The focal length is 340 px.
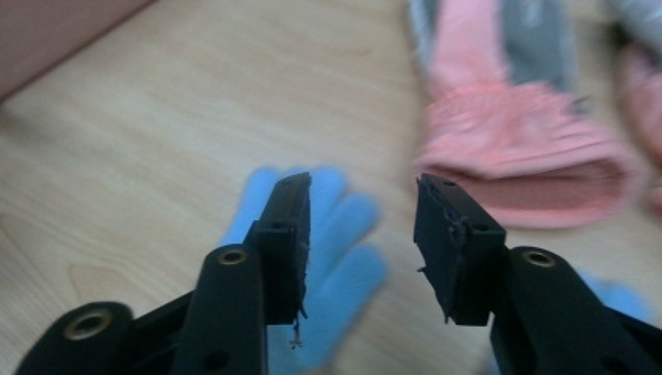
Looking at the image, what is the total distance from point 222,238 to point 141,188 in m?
0.061

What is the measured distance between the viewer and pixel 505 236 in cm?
7.2

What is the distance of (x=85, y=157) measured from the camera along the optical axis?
0.208m

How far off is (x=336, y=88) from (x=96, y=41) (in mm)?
199

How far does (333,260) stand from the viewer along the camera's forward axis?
16.4 cm

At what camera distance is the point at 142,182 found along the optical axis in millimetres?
198

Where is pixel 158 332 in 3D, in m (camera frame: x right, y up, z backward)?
(-0.032, -0.027, -0.062)

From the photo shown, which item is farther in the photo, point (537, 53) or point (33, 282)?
point (537, 53)

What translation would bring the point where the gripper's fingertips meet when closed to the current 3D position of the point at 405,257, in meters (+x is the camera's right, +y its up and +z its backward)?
(0.029, -0.029, -0.060)

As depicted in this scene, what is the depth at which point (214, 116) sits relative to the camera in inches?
8.83

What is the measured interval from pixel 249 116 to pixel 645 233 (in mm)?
235

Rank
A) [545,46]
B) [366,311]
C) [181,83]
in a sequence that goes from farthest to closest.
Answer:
1. [181,83]
2. [545,46]
3. [366,311]

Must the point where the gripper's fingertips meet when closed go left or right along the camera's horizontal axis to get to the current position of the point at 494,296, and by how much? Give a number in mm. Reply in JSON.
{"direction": "right", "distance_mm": 28}

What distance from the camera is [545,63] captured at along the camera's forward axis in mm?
196

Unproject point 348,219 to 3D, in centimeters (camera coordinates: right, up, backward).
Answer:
(1.0, -1.7, -17.5)

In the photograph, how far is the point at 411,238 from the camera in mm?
177

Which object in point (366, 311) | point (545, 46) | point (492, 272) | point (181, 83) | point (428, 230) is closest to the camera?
point (492, 272)

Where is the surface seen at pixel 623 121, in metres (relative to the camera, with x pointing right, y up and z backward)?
(0.188, 0.042, -0.216)

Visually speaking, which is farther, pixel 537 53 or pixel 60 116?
pixel 60 116

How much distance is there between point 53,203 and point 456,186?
0.216 meters

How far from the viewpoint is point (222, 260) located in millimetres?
70

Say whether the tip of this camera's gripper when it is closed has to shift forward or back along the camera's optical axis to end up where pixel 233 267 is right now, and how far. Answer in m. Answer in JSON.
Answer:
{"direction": "back", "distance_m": 0.045}

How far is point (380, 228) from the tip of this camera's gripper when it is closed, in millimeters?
72

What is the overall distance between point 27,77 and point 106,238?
154 millimetres

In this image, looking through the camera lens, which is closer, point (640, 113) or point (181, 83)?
point (640, 113)

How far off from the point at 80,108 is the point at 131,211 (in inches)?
3.92

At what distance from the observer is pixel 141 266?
0.172m
